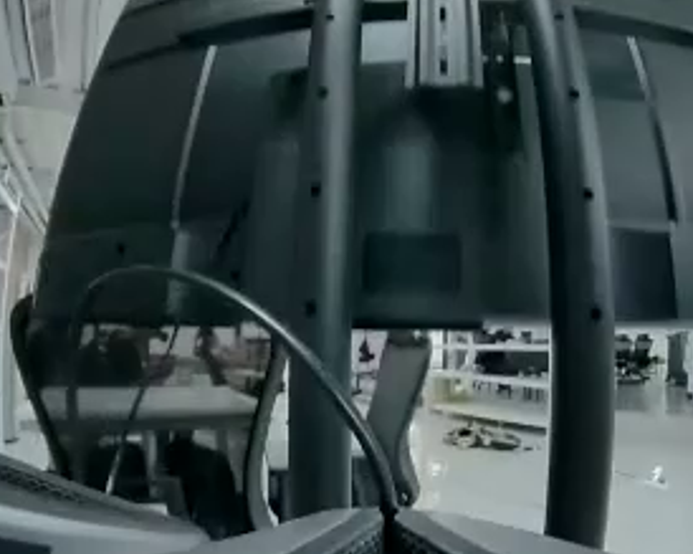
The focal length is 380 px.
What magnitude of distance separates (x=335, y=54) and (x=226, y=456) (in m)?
0.694

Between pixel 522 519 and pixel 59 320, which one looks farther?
pixel 522 519

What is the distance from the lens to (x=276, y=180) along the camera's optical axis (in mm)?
420

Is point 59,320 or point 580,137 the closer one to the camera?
point 580,137

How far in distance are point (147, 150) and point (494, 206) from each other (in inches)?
18.31

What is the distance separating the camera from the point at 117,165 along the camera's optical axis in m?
0.522

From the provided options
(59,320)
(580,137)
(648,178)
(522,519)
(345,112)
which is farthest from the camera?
(522,519)

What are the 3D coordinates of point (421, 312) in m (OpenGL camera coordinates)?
(0.069, -0.033, -0.348)

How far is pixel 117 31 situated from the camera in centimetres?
62.4

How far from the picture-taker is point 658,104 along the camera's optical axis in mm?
377

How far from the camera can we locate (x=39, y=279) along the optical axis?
0.493 metres

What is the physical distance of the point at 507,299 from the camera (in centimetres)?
33.4

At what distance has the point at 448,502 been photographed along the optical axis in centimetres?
205.4

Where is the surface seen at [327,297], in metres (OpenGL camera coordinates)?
(-0.014, -0.015, -0.282)

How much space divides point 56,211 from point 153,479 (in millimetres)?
483

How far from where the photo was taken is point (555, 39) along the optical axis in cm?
28.8

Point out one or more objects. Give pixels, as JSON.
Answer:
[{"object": "cable", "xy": [193, 277]}]

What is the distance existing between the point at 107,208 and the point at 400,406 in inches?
42.00
